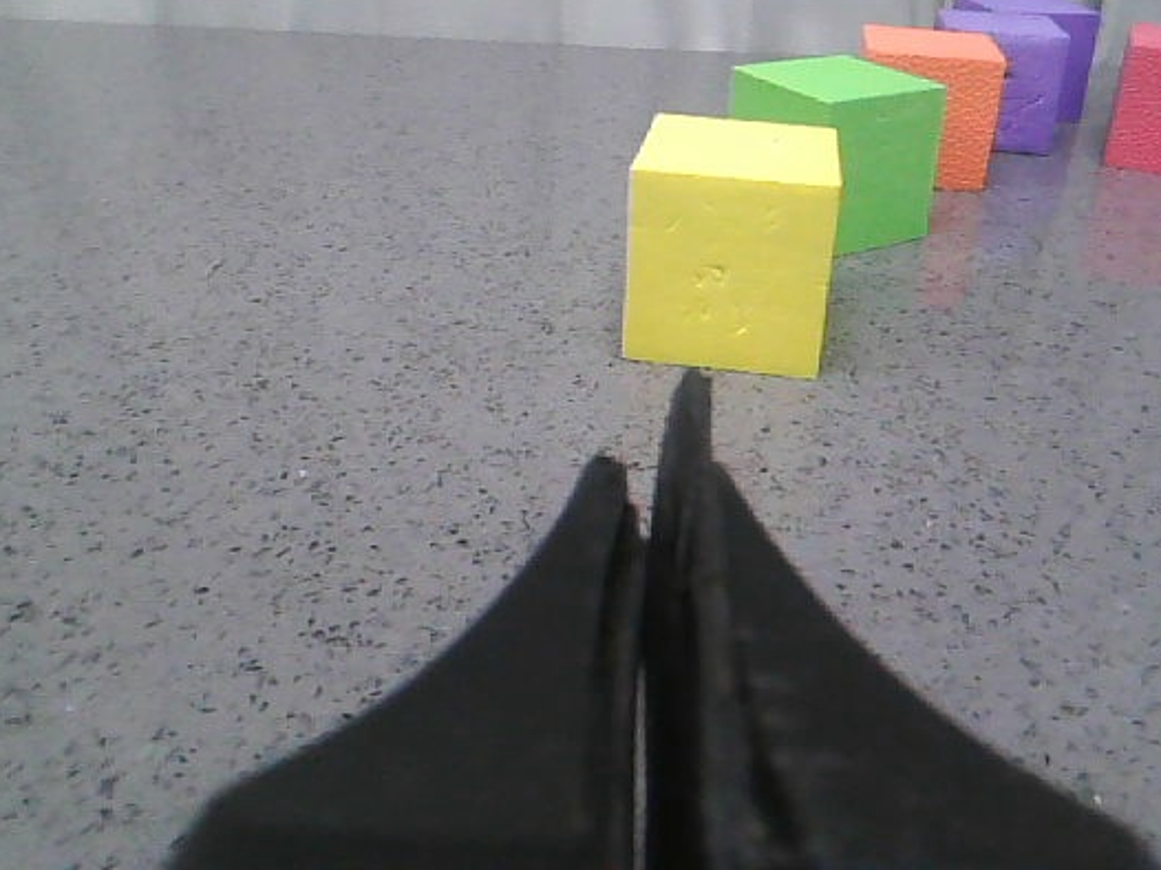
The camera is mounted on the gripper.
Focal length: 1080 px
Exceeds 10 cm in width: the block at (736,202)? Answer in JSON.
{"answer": false}
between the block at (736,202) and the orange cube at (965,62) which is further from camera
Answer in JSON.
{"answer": "orange cube"}
